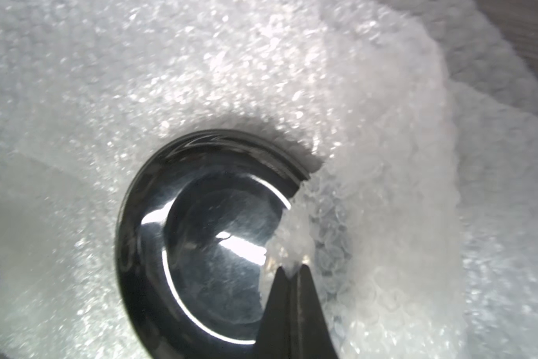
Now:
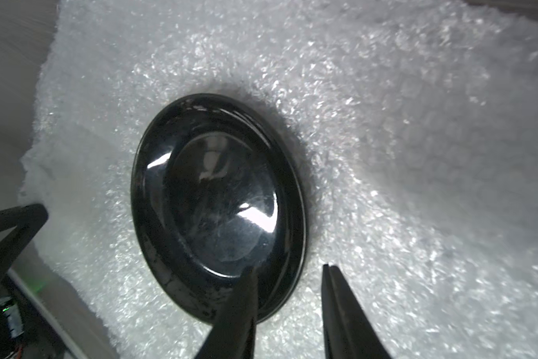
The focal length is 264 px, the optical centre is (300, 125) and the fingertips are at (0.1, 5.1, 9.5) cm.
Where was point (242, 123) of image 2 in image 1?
[270, 166]
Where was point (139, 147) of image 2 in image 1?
[129, 188]
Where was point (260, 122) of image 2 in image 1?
[294, 164]
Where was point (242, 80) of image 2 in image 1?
[271, 116]
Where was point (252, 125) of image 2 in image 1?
[283, 168]
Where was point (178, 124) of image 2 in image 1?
[187, 163]
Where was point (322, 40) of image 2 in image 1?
[375, 81]
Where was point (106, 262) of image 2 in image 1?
[70, 334]
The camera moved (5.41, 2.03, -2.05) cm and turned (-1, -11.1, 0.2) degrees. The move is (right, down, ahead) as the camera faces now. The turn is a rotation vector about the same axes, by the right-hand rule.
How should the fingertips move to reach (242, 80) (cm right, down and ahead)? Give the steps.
Same point in image 1: (271, 116)
Lens distortion: small
Corrected for the turn = (271, 116) rotated by (1, 11.1, -0.2) degrees = (322, 111)
Parallax in x = 322 - 242 = 80 px
Pixels from centre = 322 - 300 = 22 px
Depth = (focal length * move right - pixels from centre * move ahead) / parallax = (264 * 5.41 - 22 * (-2.05)) / 80 = (1428.24 - (-45.1)) / 80 = 1473.34 / 80 = 18.4 cm
Right of the camera ~ -4.1 cm
Down from the camera ~ -2.9 cm
From the fingertips = (right, down, depth) - fingertips = (-4.1, -2.9, 18.4) - (0.1, 5.1, 9.5) = (-4.2, -8.0, 8.9) cm
Between the fingers? no
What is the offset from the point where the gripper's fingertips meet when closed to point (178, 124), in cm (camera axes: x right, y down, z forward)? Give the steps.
Same point in image 1: (187, 163)
Lens distortion: small
Corrected for the turn = (187, 163) rotated by (1, 11.1, -0.2) degrees = (244, 156)
Parallax in x = 244 - 178 = 66 px
Pixels from centre = 244 - 300 = -56 px
Depth = (focal length * move right - pixels from centre * move ahead) / parallax = (264 * 5.41 - (-56) * (-2.05)) / 66 = (1428.24 - 114.8) / 66 = 1313.44 / 66 = 19.9 cm
Right of the camera = (x - centre x) * depth / focal length = (178 - 300) * 19.9 / 264 = -9.2 cm
Down from the camera = (y - centre y) * depth / focal length = (124 - 125) * 19.9 / 264 = -0.1 cm
From the fingertips = (right, down, depth) - fingertips = (-9.2, -0.1, 19.9) - (0.1, 5.1, 9.5) = (-9.3, -5.2, 10.4) cm
Between the fingers? no
